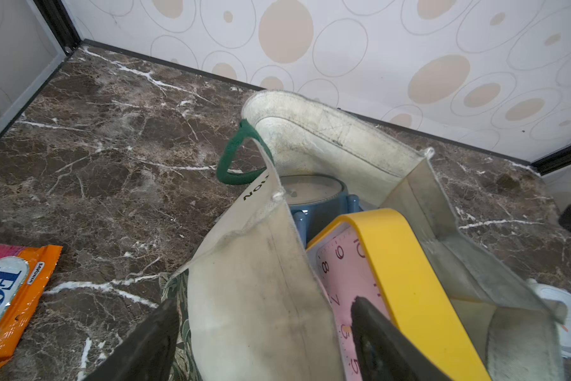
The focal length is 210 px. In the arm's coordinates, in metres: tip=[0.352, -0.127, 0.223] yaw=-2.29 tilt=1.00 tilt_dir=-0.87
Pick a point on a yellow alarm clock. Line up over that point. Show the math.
Yellow alarm clock: at (369, 261)
Where the gripper would land: (227, 316)
Gap right in the picture ≈ 0.066 m
Gap up in the picture ≈ 0.025 m
Picture right, in the arm's axes = (cos(yaw), sin(yaw)) = (cos(-2.29), sin(-2.29)) = (-0.659, -0.752)
Picture up, in the arm's axes = (-sin(yaw), cos(yaw)) = (0.752, -0.659)
Move = gap right * picture right + gap up * picture up = 0.066 * (-0.659, -0.752) + 0.025 * (0.752, -0.659) = (-0.025, -0.066) m
New position = tip + move = (0.352, -0.127) + (-0.025, -0.066) = (0.327, -0.193) m
Distance to move = sqrt((-0.025)^2 + (-0.066)^2) = 0.071 m
Lined up before the move (within 0.02 m)? 0.071 >= 0.02, so no
